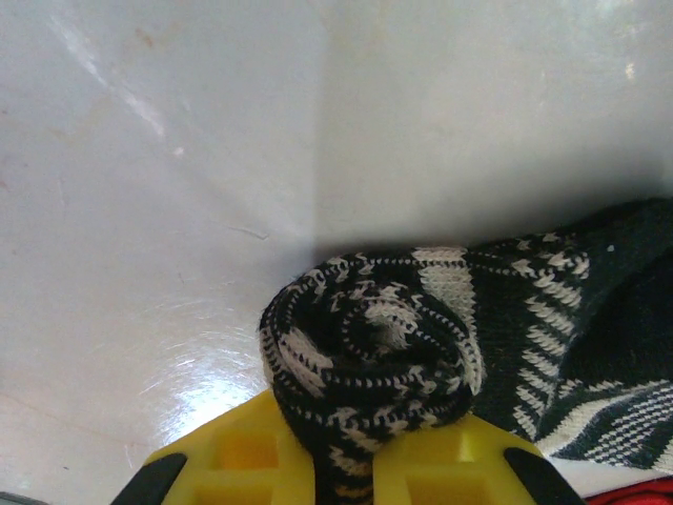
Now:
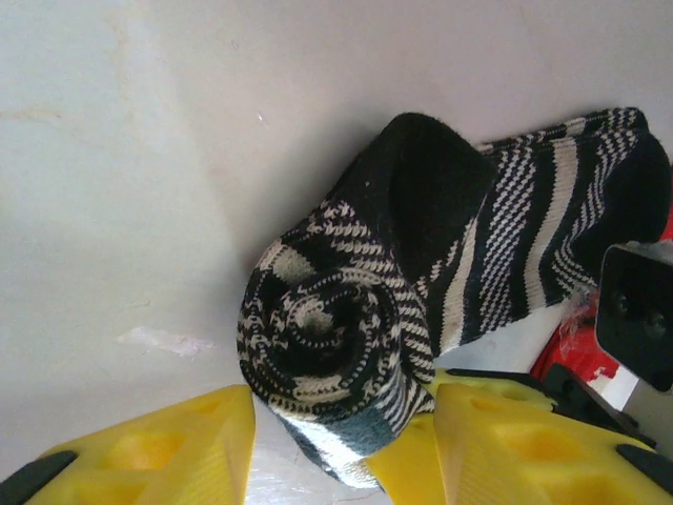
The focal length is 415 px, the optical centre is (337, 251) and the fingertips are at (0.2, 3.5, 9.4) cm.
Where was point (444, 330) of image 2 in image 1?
[549, 437]
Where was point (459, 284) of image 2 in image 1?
[603, 402]
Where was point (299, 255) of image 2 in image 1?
[470, 285]
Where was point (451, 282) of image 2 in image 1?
[600, 399]
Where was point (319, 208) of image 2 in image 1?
[540, 240]
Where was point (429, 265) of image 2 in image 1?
[601, 377]
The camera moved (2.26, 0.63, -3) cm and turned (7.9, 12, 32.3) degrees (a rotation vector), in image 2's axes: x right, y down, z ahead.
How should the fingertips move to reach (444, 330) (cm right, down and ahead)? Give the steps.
Same point in image 1: (549, 437)
Lens distortion: small
With the camera's turn undone = (549, 437) rotated by (-7.9, -12, -32.3) degrees = (536, 368)
Parallax in x = 536 − 444 = 92 px
Pixels from centre = 536 − 337 = 199 px
Depth = (focal length × move right − pixels from centre × move ahead) ÷ parallax = (415 × 2.26 − 199 × (-3)) ÷ 92 = (937.9 − (-597)) ÷ 92 = 1534.9 ÷ 92 = 16.7 cm
Right of the camera = (x − centre x) × depth ÷ focal length = (444 − 337) × 16.7 ÷ 415 = 4.3 cm
Down from the camera = (y − centre y) × depth ÷ focal length = (330 − 251) × 16.7 ÷ 415 = 3.2 cm
From the fingertips = (right, down, depth) − fingertips = (4.3, 3.2, 16.7) − (0.2, 3.5, 9.4) = (4.1, -0.3, 7.3) cm
Would closing now pinch that exact spot? no
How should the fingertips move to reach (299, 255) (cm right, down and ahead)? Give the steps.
Same point in image 1: (470, 285)
Lens distortion: small
With the camera's turn undone = (470, 285) rotated by (-7.9, -12, -32.3) degrees = (397, 287)
Parallax in x = 397 − 299 = 98 px
Pixels from centre = 397 − 337 = 60 px
Depth = (focal length × move right − pixels from centre × move ahead) ÷ parallax = (415 × 2.26 − 60 × (-3)) ÷ 98 = (937.9 − (-180)) ÷ 98 = 1117.9 ÷ 98 = 11.4 cm
Right of the camera = (x − centre x) × depth ÷ focal length = (299 − 337) × 11.4 ÷ 415 = -1.0 cm
Down from the camera = (y − centre y) × depth ÷ focal length = (255 − 251) × 11.4 ÷ 415 = 0.1 cm
From the fingertips = (right, down, depth) − fingertips = (-1.0, 0.1, 11.4) − (0.2, 3.5, 9.4) = (-1.2, -3.4, 2.0) cm
Would closing now pinch that exact spot? no
